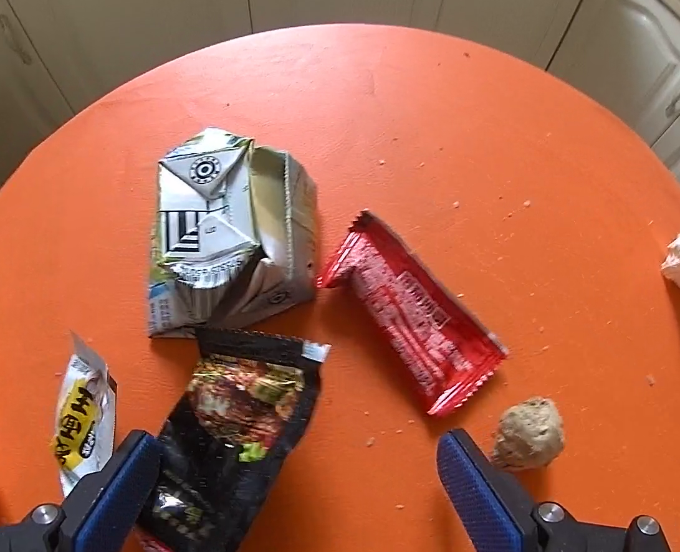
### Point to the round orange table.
(429, 123)

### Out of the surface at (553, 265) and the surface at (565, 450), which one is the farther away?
The surface at (553, 265).

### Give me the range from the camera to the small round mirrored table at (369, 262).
Not in view.

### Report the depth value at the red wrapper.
About 13.0 centimeters.

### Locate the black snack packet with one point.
(224, 453)

